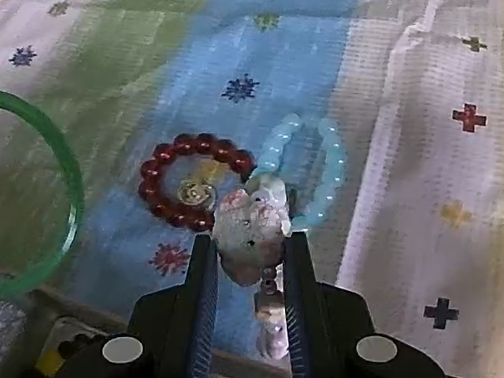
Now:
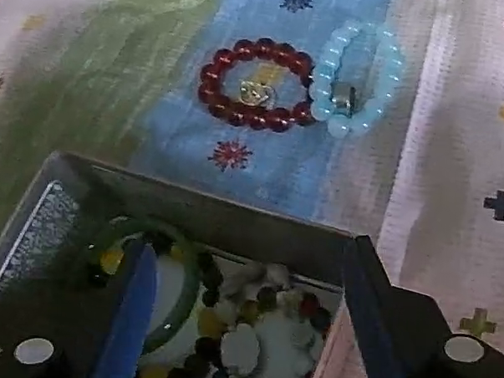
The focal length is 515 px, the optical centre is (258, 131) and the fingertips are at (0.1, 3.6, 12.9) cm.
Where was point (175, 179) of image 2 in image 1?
[117, 284]
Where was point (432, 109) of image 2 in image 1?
[373, 211]
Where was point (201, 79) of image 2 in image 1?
[141, 175]
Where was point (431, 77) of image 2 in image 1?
[374, 176]
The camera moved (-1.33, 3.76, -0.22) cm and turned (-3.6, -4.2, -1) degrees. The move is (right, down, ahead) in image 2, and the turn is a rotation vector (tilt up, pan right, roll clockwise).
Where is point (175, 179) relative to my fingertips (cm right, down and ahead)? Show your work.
Match in image 1: (117, 284)
Lens distortion: too large to triangulate
Estimated depth ~ 27.4 cm
Right of the camera = (x - centre x) * depth / focal length = (175 - 258) * 27.4 / 515 = -4.4 cm
Down from the camera = (y - centre y) * depth / focal length = (179 - 131) * 27.4 / 515 = 2.6 cm
From the fingertips = (right, down, depth) - fingertips = (-4.4, 2.6, 27.4) - (0.1, 3.6, 12.9) = (-4.5, -1.0, 14.5) cm
Is that point where the fingertips would close? no
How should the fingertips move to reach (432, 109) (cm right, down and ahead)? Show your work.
Match in image 1: (373, 211)
Lens distortion: small
Corrected for the turn = (373, 211) rotated by (3.6, 4.2, 1) degrees = (411, 182)
Parallax in y = 182 - 109 = 73 px
Pixels from centre = 182 - 131 = 51 px
Depth = (focal length * move down - pixels from centre * move ahead) / parallax = (515 * 3.76 - 51 * (-0.22)) / 73 = (1936.4 - (-11.22)) / 73 = 1947.62 / 73 = 26.7 cm
Right of the camera ~ 9.4 cm
Down from the camera ~ -1.2 cm
From the fingertips = (right, down, depth) - fingertips = (9.4, -1.2, 26.7) - (0.1, 3.6, 12.9) = (9.3, -4.8, 13.8) cm
Is that point where the fingertips would close? no
